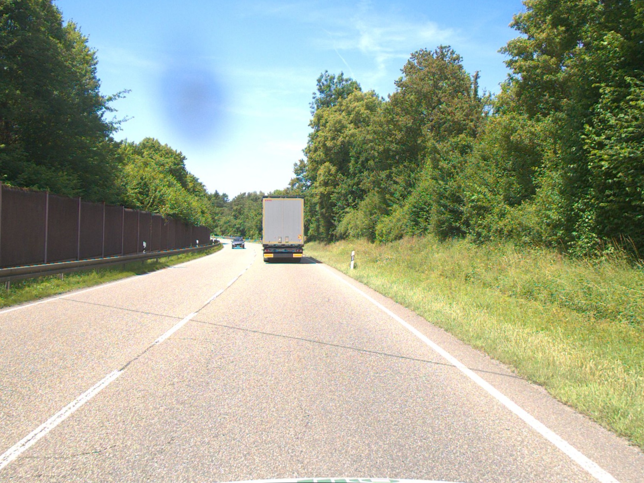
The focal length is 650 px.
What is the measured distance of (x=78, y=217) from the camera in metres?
28.0

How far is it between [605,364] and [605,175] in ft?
32.0

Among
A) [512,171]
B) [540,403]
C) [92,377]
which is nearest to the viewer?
[540,403]

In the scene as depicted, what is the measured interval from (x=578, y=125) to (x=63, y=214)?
19308 millimetres

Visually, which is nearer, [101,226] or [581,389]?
[581,389]

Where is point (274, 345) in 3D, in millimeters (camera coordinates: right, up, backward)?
(-689, -1433, -9418)

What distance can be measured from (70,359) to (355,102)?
7032cm

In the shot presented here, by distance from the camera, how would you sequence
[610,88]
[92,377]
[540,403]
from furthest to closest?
[610,88] > [92,377] > [540,403]

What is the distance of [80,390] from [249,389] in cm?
170

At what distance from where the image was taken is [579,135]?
54.1 ft

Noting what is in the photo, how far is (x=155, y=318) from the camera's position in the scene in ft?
40.6

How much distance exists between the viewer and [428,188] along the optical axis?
38.5m

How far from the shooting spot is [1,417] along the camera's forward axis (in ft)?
18.1

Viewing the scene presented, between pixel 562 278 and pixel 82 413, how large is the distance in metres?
11.3

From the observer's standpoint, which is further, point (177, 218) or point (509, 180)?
point (177, 218)

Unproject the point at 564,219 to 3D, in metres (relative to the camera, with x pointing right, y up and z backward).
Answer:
(6.88, 0.58, -18.50)

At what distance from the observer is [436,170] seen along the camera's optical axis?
32.4m

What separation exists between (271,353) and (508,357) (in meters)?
3.08

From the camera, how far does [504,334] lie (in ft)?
30.9

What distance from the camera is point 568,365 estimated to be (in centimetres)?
723

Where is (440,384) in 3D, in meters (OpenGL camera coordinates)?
(1.26, -1.45, -6.95)

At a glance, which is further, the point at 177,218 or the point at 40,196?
the point at 177,218

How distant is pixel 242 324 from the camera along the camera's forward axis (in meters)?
11.6
